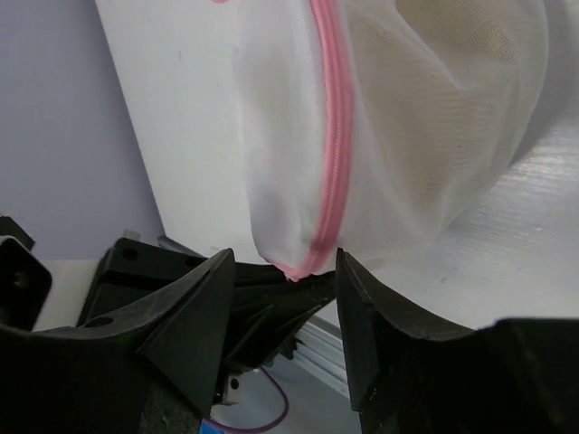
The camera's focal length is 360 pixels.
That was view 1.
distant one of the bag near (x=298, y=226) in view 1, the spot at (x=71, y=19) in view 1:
the spot at (x=71, y=19) in view 1
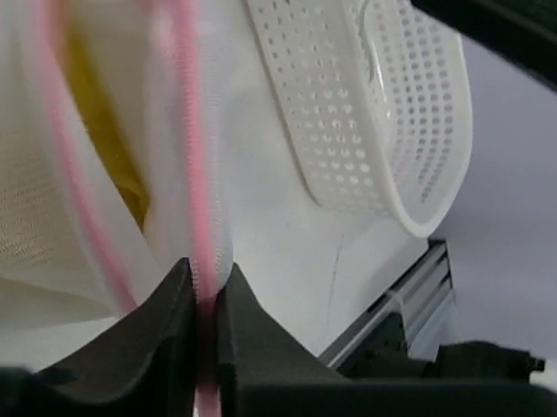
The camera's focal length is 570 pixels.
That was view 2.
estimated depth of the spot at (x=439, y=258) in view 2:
75 cm
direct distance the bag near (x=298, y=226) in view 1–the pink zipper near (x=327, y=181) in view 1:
3 cm
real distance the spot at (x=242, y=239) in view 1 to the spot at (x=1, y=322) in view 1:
34 cm
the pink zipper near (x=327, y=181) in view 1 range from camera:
14 cm
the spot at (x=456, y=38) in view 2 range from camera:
56 cm
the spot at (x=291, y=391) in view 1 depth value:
54 cm
